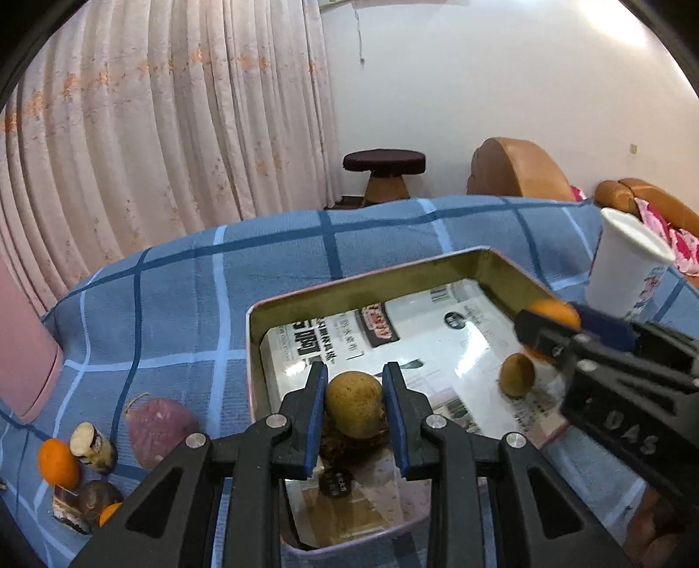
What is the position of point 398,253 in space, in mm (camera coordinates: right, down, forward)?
(41, -42, 234)

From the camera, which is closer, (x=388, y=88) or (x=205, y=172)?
(x=205, y=172)

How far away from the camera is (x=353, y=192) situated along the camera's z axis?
241.8 cm

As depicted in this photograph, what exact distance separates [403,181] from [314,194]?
0.704 m

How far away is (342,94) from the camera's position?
6.025ft

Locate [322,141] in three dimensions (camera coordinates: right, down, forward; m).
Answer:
(-0.243, -1.293, 1.895)

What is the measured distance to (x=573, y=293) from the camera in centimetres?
21.7

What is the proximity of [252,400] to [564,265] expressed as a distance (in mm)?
325

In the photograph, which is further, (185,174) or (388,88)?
(388,88)

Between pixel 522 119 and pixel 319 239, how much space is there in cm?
239.7

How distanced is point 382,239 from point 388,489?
0.196m

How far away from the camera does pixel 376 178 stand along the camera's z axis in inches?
71.61

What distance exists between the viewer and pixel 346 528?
98 mm

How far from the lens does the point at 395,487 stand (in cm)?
11.5

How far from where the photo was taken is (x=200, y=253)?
0.740 ft

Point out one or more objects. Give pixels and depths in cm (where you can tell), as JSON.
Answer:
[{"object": "dark fruit", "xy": [345, 444], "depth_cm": 11.6}, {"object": "small brown-green fruit", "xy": [354, 404], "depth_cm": 10.3}, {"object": "pink tin tray", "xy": [254, 350]}, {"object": "purple fruit", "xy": [155, 431], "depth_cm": 10.1}]

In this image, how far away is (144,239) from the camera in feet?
2.675
